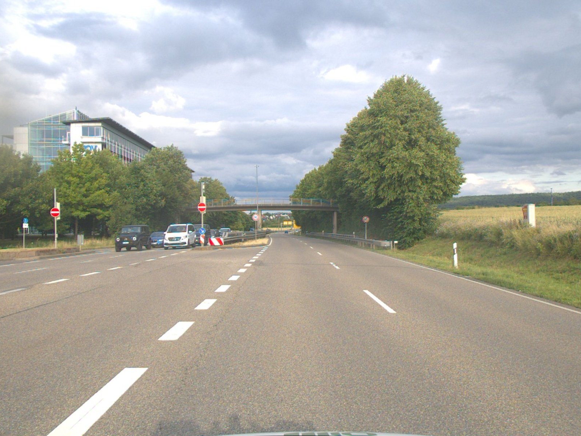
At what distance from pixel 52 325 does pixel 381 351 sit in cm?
535

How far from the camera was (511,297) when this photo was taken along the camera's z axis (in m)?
13.4

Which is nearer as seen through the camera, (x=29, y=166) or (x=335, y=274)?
(x=335, y=274)

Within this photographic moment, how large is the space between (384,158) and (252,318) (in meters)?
35.9

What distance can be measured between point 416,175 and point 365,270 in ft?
79.0

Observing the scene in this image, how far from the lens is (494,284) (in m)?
16.2

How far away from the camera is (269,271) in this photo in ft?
68.5

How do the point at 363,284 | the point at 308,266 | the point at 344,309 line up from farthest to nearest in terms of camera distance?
1. the point at 308,266
2. the point at 363,284
3. the point at 344,309

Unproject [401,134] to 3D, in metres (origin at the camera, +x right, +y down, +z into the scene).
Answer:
(8.51, -6.11, 44.88)

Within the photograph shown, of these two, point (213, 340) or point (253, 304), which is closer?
point (213, 340)

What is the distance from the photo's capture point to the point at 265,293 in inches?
539

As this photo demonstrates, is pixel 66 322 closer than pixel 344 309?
Yes

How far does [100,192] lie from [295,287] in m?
65.7

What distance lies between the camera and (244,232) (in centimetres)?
6493

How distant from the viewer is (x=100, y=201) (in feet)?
247

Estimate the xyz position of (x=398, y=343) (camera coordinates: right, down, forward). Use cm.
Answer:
(148, 163, 797)

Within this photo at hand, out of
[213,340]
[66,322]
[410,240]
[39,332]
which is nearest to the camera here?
[213,340]

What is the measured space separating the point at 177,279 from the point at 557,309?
1052 centimetres

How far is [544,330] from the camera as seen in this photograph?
9079mm

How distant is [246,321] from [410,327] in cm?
268

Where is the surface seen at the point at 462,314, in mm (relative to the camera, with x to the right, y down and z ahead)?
(3150, 1680, 10726)

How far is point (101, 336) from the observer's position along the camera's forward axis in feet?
27.3

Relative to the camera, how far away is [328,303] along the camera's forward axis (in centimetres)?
1206
